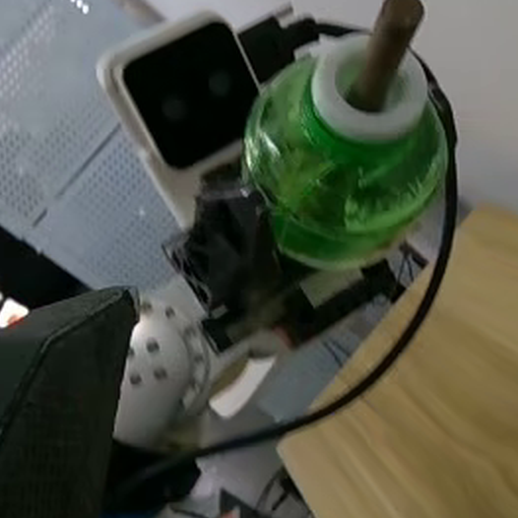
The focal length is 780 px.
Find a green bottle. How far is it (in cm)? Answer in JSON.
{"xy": [349, 176], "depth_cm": 14.3}
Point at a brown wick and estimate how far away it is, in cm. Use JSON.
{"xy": [402, 10], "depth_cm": 11.1}
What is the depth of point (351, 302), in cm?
25.8
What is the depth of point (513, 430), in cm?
50.9
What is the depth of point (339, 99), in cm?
13.1
